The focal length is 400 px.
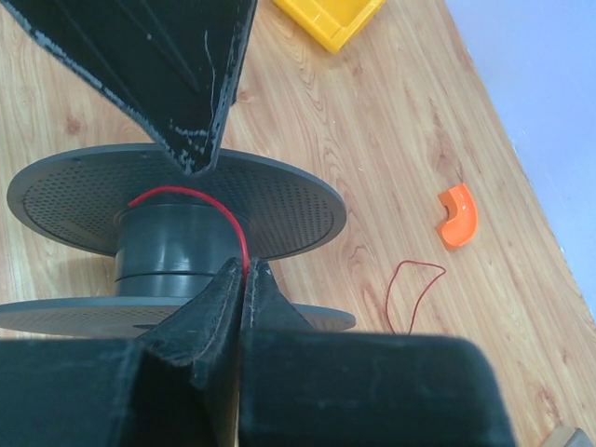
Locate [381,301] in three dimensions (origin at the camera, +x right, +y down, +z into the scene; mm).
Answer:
(85, 81, 426)

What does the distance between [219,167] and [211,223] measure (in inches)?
1.36

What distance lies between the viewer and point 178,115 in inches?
4.93

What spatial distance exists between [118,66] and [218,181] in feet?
0.247

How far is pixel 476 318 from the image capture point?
479mm

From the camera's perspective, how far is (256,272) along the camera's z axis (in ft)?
0.407

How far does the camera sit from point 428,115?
55.8 centimetres

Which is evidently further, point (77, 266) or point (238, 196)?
point (77, 266)

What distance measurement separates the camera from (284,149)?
0.429m

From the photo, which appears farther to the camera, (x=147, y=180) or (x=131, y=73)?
(x=147, y=180)

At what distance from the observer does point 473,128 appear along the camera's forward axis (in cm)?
59.4

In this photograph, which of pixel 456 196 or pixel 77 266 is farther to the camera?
pixel 456 196

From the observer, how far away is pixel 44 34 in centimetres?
9.7

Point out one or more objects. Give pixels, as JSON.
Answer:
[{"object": "thin red wire", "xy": [194, 193]}]

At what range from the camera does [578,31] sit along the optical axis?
21.13 inches

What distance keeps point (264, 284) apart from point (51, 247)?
10.13 inches

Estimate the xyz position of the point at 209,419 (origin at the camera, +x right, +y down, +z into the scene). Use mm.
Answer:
(-15, 32, 65)

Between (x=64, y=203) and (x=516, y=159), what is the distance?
0.617 m
